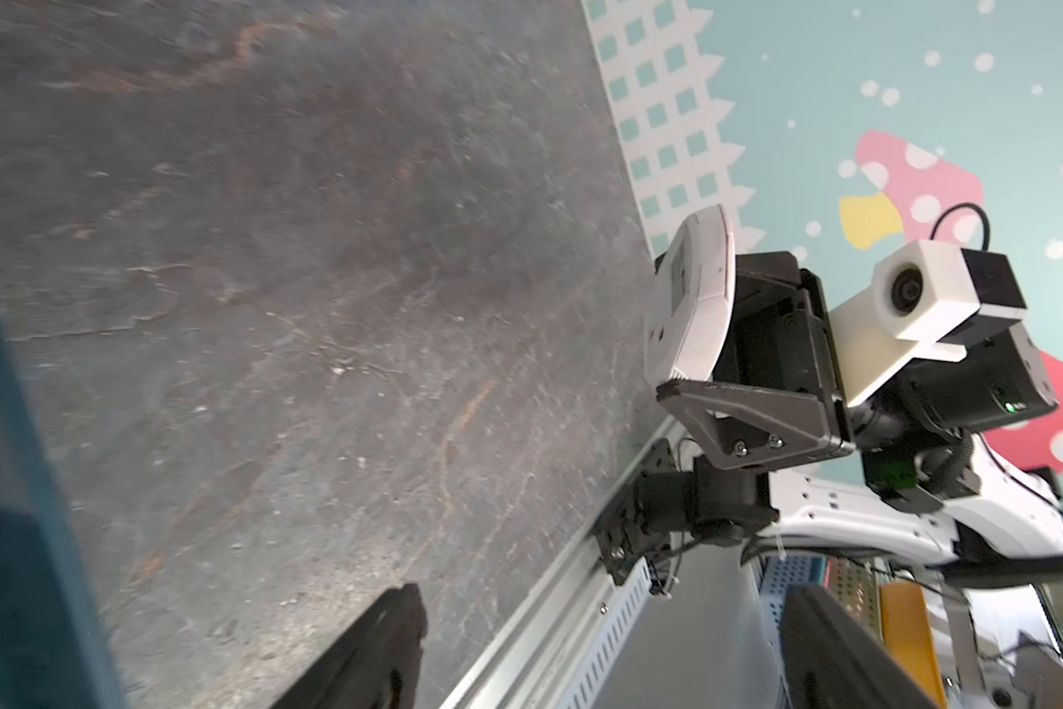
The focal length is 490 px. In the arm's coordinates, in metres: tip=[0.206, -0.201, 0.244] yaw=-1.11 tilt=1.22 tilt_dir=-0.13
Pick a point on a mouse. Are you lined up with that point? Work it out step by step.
Mouse: pixel (690, 295)
Where the gripper would land, going straight down: (150, 599)
Error right in the picture ≈ 0.085 m
Error up in the picture ≈ 0.108 m
Picture right, in the arm's axes = (cos(yaw), sin(yaw)) = (cos(-1.11), sin(-1.11)) = (0.445, -0.896)
Picture up, in the arm's axes = (-sin(yaw), cos(yaw)) = (0.896, 0.445)
Move = error right × picture right + error up × picture up = 0.085 × (0.445, -0.896) + 0.108 × (0.896, 0.445) = (0.135, -0.028) m
Goal = tip + move = (0.206, -0.201) + (0.135, -0.028) = (0.341, -0.229) m
Distance to move = √(0.135² + (-0.028)²) = 0.138 m
Lined up (within 0.02 m)? 0.138 ≥ 0.02, so no
